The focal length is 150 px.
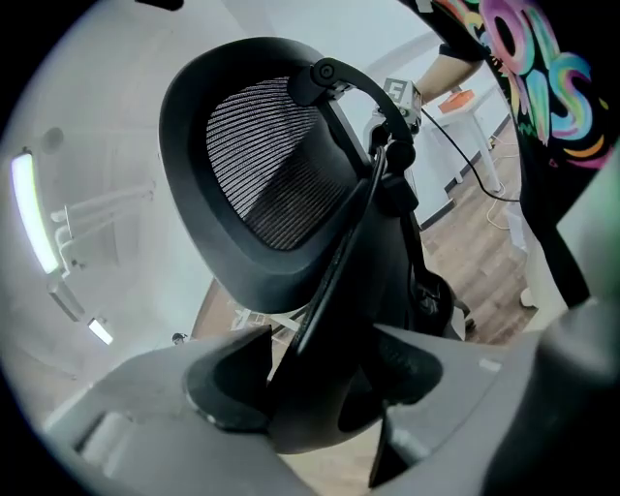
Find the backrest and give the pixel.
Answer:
(261, 173)

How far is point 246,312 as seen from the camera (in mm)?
1928

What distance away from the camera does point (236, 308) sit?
214.4 centimetres
